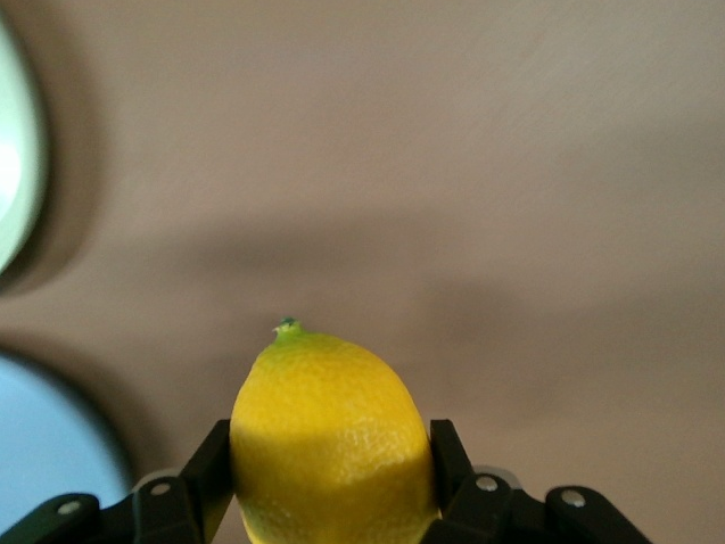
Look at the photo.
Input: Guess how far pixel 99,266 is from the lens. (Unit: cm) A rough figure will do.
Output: Around 24 cm.
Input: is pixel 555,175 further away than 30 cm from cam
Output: No.
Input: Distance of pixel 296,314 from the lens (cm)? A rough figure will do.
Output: Around 23 cm.
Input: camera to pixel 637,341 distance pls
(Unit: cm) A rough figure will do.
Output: Around 21 cm.
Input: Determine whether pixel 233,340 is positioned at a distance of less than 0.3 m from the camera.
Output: Yes.
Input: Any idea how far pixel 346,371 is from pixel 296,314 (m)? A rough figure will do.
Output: Around 0.10 m.
